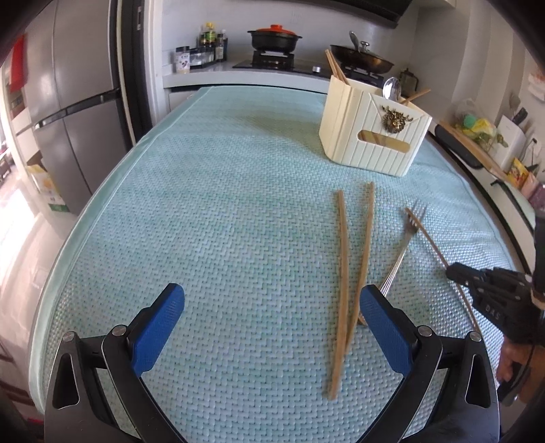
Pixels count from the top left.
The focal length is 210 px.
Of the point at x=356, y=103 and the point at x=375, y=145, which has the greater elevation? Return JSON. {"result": "point at x=356, y=103"}
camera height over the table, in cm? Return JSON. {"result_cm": 16.0}
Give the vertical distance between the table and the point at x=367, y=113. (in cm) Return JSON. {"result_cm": 9.1}
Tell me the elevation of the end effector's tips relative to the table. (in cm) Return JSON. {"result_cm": 3.9}
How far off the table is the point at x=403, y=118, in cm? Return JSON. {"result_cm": 10.4}
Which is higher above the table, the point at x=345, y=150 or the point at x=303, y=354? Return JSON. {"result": "point at x=345, y=150"}
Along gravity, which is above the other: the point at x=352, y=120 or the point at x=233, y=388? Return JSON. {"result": "point at x=352, y=120"}
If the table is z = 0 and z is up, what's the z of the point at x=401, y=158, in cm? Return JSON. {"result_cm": 3.6}
